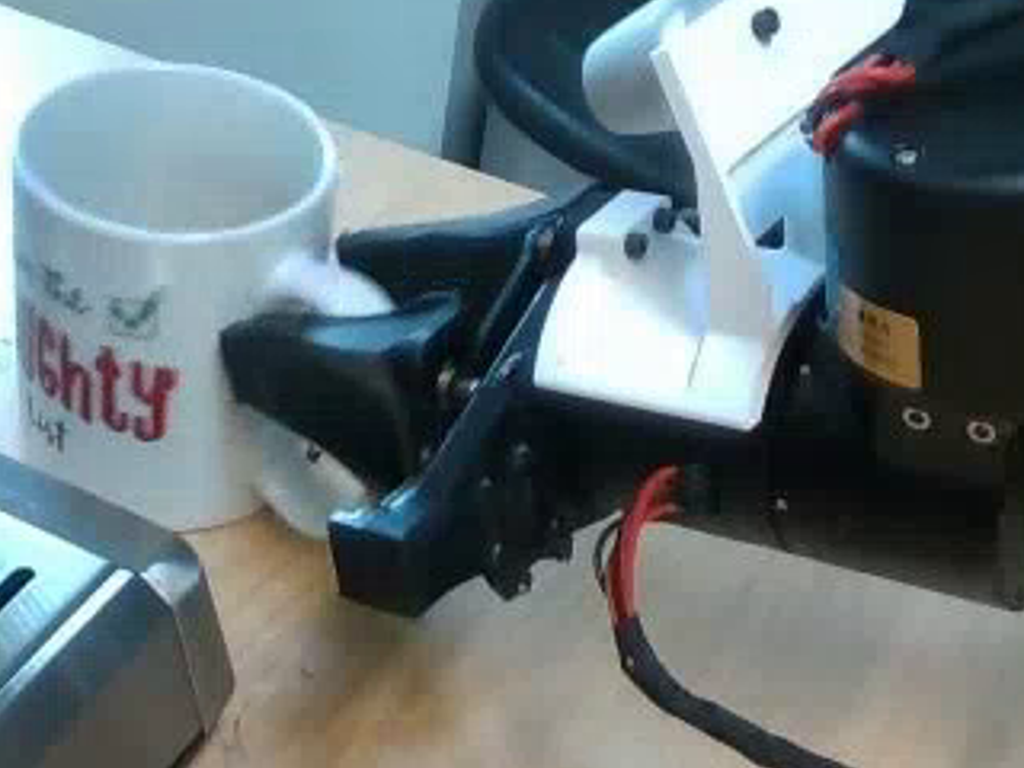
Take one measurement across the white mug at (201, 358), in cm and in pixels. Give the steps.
True size ≈ 11.9 cm
Endpoints: (201, 68), (201, 526)
Apparent size = 526 − 68 = 458 px
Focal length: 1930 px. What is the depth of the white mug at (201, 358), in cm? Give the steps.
Distance = focal length × true size ÷ apparent size = 1930 × 11.9 ÷ 458 = 50.1 cm
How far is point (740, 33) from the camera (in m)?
0.361
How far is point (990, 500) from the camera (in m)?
0.353
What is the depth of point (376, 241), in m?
0.464
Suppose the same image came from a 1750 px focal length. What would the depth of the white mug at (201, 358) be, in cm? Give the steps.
Distance = focal length × true size ÷ apparent size = 1750 × 11.9 ÷ 458 = 45.5 cm
